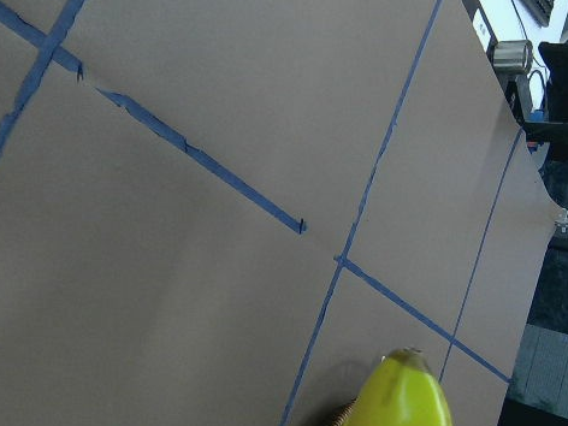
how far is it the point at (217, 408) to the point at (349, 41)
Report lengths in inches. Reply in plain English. That's roughly 15.0 inches.
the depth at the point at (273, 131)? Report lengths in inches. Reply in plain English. About 19.8 inches from the camera.
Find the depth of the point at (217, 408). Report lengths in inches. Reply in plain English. It's about 19.9 inches away.
